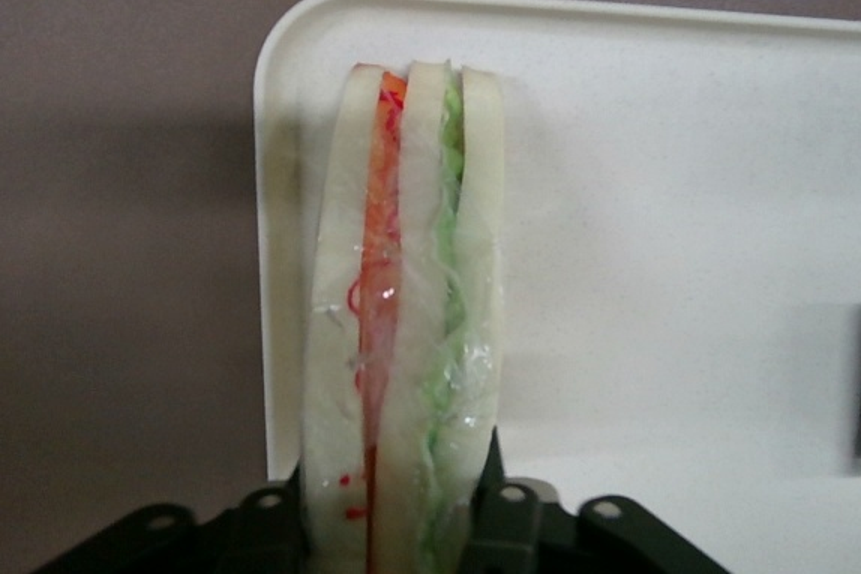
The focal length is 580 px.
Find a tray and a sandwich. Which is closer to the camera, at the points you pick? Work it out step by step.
Tray: pixel (675, 200), depth ≈ 21.0 cm
Sandwich: pixel (407, 306), depth ≈ 13.1 cm
Compare the depths: 13.1 < 21.0
Closer: sandwich
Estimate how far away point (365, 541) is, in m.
0.116
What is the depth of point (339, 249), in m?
0.135
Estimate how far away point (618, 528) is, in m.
0.102
